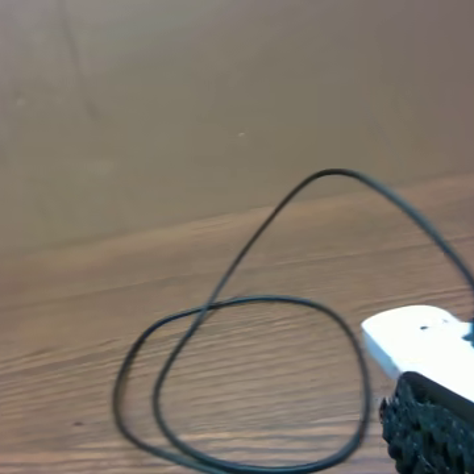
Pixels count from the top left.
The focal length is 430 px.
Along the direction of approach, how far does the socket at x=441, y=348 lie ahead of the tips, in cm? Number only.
13.4
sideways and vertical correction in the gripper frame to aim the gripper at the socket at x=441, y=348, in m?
right: 0.153 and down: 0.097
